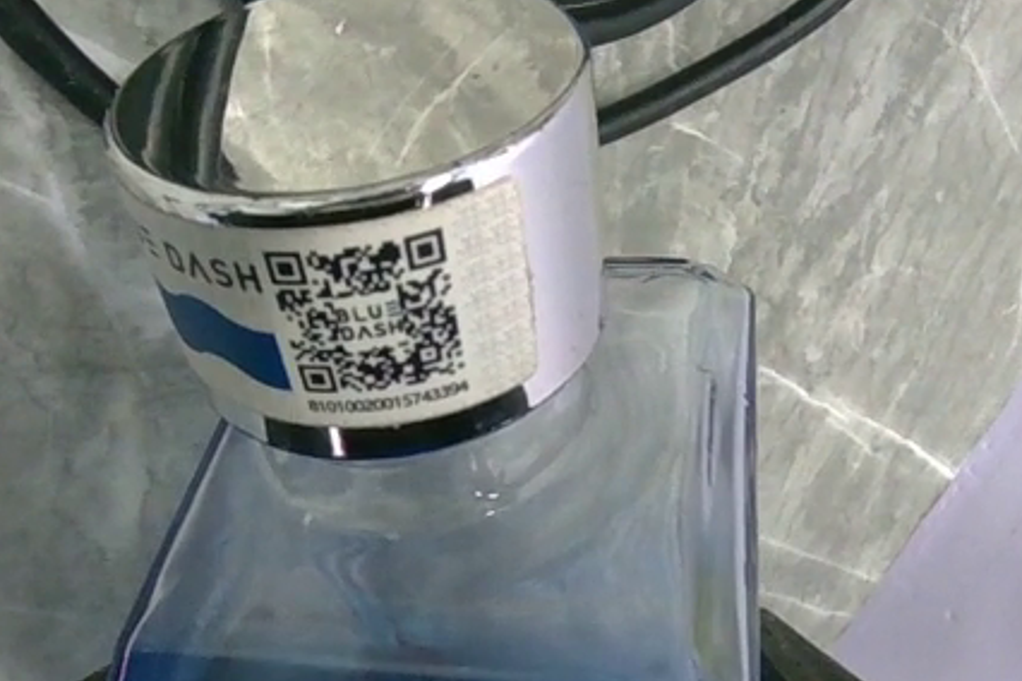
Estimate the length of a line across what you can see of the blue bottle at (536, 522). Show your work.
True size: about 5.1 cm
Opposite edges: (176, 522), (752, 522)
Apparent size = 752 - 176 = 576 px
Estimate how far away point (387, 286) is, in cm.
7.3
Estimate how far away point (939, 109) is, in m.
0.218
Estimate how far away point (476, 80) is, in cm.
7.6
